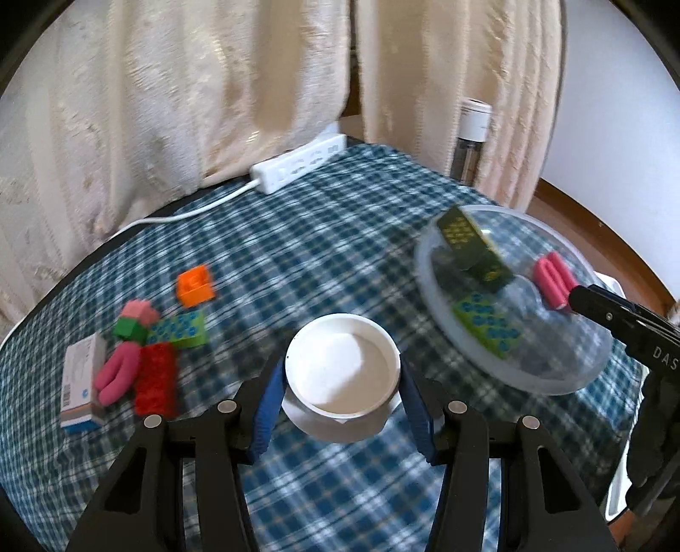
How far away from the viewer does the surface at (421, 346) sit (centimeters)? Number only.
19.5

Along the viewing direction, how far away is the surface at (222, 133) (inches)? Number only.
13.7

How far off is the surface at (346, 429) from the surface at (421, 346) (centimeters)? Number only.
10.9

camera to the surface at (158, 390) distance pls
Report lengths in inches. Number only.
6.1

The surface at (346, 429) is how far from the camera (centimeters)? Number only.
10.6

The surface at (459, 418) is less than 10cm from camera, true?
yes

